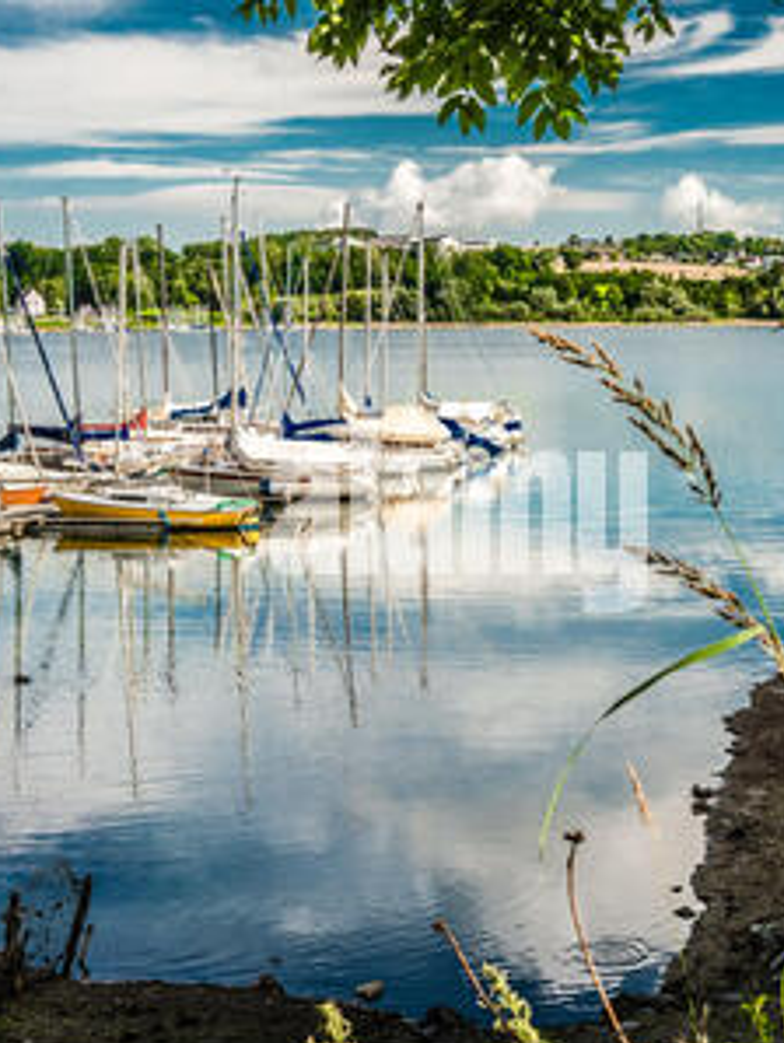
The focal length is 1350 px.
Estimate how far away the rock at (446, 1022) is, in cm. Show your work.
Opposite edges: (419, 1025), (467, 1025)
True size ≈ 36.3 cm
Apparent size = 467 - 419 = 48 px
Distance = focal length · true size / apparent size = 1350 · 36.3 / 48 = 1020.9 cm
